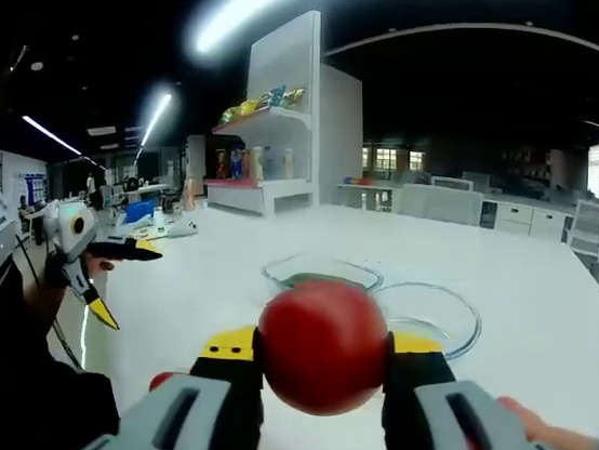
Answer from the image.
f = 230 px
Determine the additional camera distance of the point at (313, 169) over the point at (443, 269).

The gap is 817 millimetres.

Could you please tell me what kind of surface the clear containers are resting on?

They are resting on a white tabletop.

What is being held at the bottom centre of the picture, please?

A round red object

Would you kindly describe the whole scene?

A gripper with black and yellow fingers holds a round red object above a white table, with clear glass containers just beyond it. A white shelf unit holding colourful packets and bottles stands at the back of the table, and another gripper is visible on the left. The room behind has a dark ceiling, bright strip lights, desks and chairs.

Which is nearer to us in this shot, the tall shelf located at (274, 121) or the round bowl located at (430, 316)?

Closer: the round bowl

